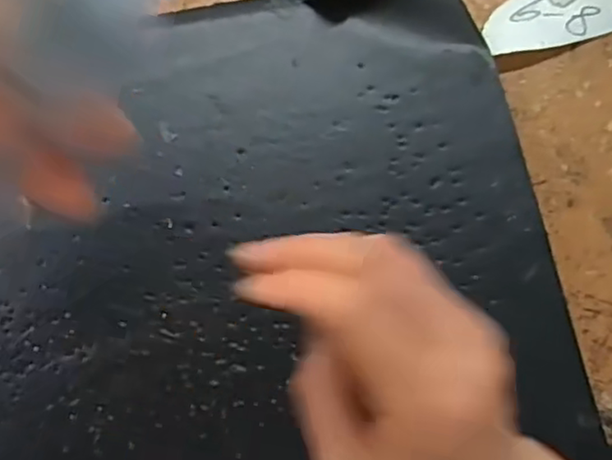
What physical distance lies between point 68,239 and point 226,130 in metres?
0.11

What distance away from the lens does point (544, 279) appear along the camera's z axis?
0.37 m

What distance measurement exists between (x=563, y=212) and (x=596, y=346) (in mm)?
79

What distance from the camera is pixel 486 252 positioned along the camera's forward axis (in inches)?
14.68

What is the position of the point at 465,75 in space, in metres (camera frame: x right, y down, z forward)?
(0.099, -0.097, 0.395)

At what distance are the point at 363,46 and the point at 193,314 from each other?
19.5cm

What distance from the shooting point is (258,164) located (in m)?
0.39

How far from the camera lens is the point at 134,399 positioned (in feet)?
1.19

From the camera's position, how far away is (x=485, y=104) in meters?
0.39

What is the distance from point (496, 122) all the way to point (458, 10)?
0.298ft

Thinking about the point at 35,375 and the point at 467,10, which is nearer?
the point at 35,375

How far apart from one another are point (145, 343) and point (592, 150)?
0.29 metres

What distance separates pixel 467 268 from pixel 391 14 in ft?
0.56

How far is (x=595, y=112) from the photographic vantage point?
412 mm

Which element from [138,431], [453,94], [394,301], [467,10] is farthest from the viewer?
[467,10]

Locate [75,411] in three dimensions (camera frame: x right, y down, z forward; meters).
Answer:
(-0.122, 0.094, 0.357)

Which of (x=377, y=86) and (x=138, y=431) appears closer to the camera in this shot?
(x=138, y=431)

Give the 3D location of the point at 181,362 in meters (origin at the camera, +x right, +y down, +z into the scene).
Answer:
(-0.067, 0.070, 0.364)

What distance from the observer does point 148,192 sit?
15.12 inches

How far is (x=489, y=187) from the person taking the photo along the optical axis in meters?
0.38

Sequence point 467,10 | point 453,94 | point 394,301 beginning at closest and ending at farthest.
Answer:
point 394,301
point 453,94
point 467,10

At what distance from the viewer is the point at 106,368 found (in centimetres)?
36.4

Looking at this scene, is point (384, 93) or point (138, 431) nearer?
point (138, 431)
